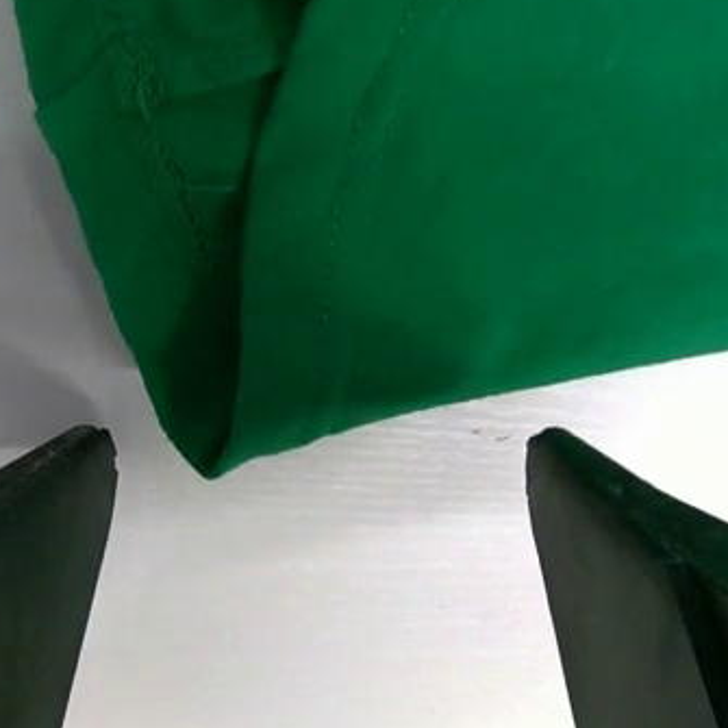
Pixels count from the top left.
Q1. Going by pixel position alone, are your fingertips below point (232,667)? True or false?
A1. False

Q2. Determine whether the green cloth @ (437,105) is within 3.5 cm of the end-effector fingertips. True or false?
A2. False

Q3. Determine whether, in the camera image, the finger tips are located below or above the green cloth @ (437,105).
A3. Below

